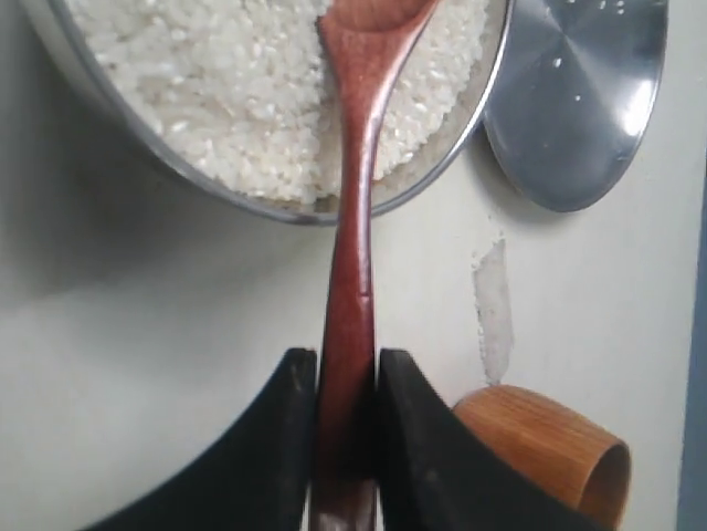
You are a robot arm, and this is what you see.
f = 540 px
Input: Estimate the distance from the camera to the spoon at 354,199. A rough figure will do. Tell me briefly.
Output: Around 0.11 metres.
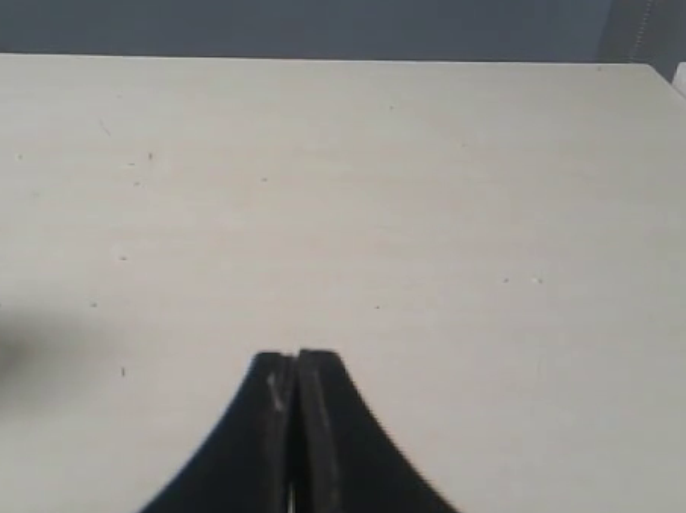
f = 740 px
Input: Estimate the distance from the camera to the point at 127,410. A rough figure will do. Tell me briefly.
Output: Around 0.33 metres.
